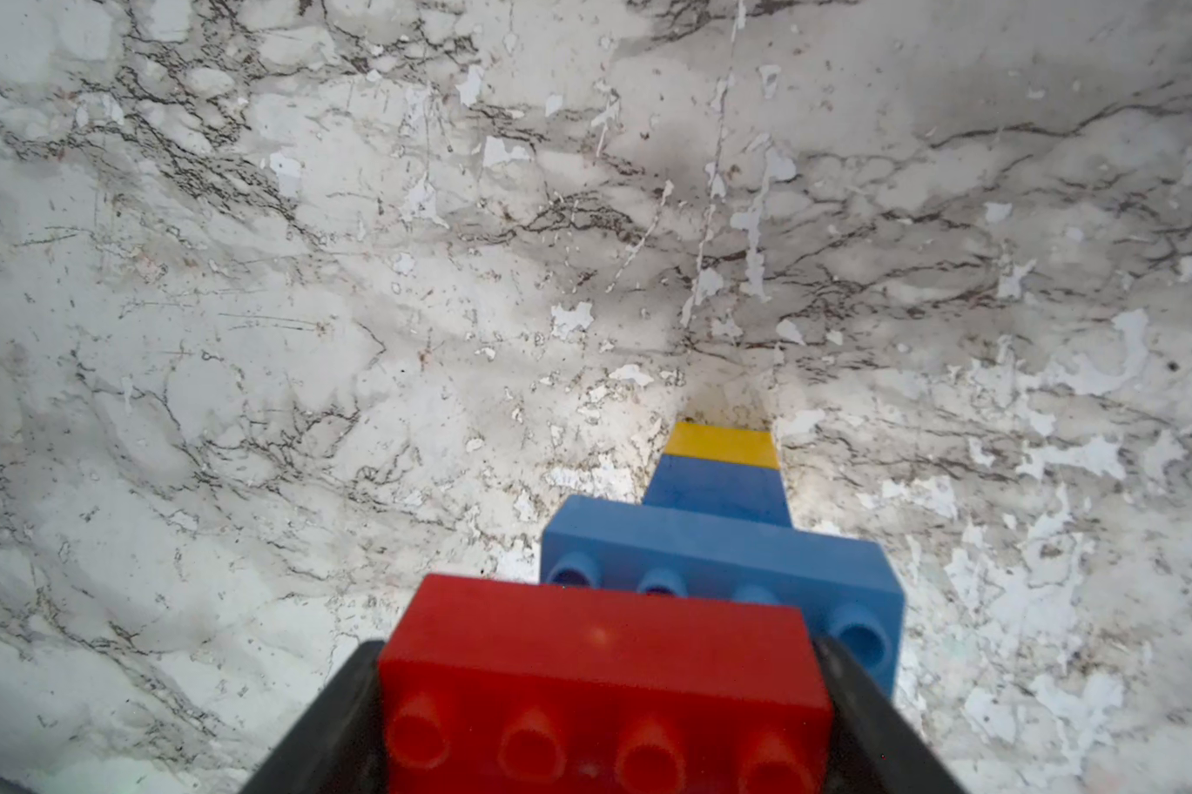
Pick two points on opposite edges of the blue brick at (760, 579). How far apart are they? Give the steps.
True size ≈ 6.0 cm
Endpoints: (556, 513), (902, 625)
Size in the image = √((902 - 556)² + (625 - 513)²) = 364 px
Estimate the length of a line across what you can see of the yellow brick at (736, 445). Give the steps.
True size ≈ 3.1 cm
Endpoints: (671, 436), (775, 451)
Size in the image = √((775 - 671)² + (451 - 436)²) = 105 px
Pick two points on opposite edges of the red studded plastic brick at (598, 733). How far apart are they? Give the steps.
True size ≈ 5.2 cm
Endpoints: (383, 714), (826, 754)
Size in the image = √((826 - 383)² + (754 - 714)²) = 445 px
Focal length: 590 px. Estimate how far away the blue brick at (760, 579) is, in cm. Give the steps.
Depth = focal length × true size / size in the image = 590 × 6.0 / 364 = 9.7 cm
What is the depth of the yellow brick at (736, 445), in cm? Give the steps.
Depth = focal length × true size / size in the image = 590 × 3.1 / 105 = 17.4 cm
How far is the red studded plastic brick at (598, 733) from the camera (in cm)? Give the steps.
Depth = focal length × true size / size in the image = 590 × 5.2 / 445 = 6.9 cm
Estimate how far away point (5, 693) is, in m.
0.30
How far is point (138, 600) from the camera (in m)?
0.27
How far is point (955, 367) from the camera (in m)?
0.18
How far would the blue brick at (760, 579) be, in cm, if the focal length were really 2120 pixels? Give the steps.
Depth = focal length × true size / size in the image = 2120 × 6.0 / 364 = 34.9 cm
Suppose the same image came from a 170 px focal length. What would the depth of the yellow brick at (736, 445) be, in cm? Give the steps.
Depth = focal length × true size / size in the image = 170 × 3.1 / 105 = 5.0 cm
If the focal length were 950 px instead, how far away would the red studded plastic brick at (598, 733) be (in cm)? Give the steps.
Depth = focal length × true size / size in the image = 950 × 5.2 / 445 = 11.1 cm
